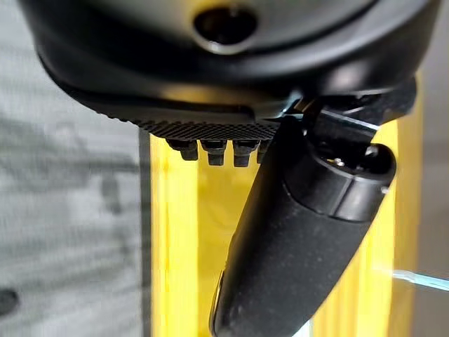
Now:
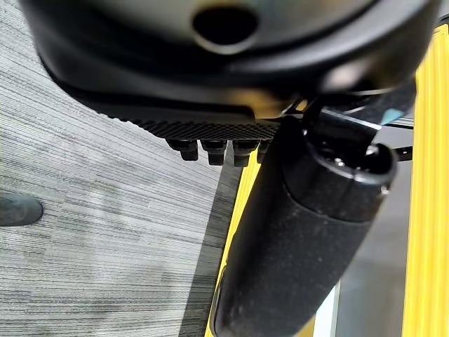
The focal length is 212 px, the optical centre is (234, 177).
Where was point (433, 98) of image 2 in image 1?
out of view
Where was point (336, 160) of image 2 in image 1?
on the gripper
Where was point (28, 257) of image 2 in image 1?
out of view
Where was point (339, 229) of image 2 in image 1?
on the gripper
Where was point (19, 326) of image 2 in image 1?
out of view
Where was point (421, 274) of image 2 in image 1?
hidden
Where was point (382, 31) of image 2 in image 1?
on the gripper
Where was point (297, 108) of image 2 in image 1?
on the gripper
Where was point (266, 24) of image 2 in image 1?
on the gripper
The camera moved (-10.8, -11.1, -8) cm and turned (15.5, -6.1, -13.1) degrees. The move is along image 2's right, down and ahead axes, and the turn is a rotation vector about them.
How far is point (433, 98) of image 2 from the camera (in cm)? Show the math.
In image 1: out of view, so can't triangulate
Depth by eye ≈ 33.4 cm
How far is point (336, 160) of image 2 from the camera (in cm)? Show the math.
In image 1: it moves with the camera, so can't triangulate
Depth by eye ≈ 5.8 cm
